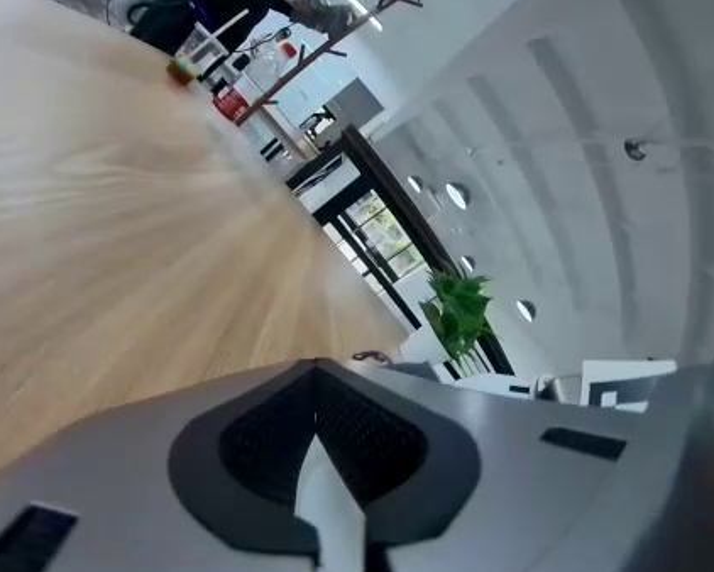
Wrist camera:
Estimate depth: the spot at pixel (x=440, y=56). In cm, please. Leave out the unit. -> 323.4
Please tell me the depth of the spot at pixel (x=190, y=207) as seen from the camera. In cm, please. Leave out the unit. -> 22.2
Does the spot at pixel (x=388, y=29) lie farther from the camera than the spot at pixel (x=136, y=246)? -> Yes
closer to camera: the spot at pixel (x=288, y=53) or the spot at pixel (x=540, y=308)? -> spot at pixel (x=288, y=53)
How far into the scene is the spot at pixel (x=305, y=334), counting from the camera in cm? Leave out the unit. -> 30.2
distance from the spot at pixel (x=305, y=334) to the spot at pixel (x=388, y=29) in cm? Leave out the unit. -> 578.8
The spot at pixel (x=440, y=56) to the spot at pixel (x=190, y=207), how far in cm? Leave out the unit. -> 506.0
